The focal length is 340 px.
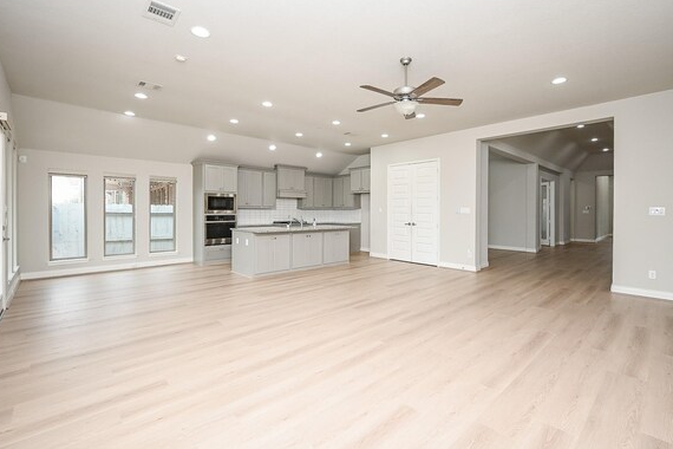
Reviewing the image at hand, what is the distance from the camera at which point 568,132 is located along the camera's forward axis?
8.38 meters

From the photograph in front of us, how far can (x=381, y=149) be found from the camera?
8.53 m

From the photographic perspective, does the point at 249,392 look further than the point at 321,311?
No

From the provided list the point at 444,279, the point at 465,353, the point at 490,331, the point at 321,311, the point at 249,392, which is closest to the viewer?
the point at 249,392

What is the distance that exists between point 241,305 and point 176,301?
0.95 metres

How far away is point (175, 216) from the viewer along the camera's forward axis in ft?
26.5

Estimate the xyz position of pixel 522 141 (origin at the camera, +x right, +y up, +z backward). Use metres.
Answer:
(4.41, 1.98, -7.96)

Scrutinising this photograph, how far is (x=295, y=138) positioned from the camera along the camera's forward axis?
8.00 meters

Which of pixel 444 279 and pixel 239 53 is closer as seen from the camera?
pixel 239 53

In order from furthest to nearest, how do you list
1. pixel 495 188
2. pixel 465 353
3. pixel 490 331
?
pixel 495 188, pixel 490 331, pixel 465 353

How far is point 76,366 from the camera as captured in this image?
278cm

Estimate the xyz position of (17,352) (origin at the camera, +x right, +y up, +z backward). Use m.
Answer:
(-2.79, -1.12, -3.04)

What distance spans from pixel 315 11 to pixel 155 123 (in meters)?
5.02

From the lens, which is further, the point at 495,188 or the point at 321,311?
the point at 495,188

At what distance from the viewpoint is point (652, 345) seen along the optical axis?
3.12 meters

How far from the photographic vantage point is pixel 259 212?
30.8 feet

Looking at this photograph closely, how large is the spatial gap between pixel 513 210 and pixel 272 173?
7187 millimetres

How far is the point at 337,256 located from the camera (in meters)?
7.64

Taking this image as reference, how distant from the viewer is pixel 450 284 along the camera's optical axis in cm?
568

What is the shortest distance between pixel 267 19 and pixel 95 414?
3.22 m

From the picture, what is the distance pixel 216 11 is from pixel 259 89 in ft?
6.14

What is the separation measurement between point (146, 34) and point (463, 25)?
3.00 m

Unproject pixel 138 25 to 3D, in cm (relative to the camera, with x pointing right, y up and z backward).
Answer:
(-182, 183, -314)
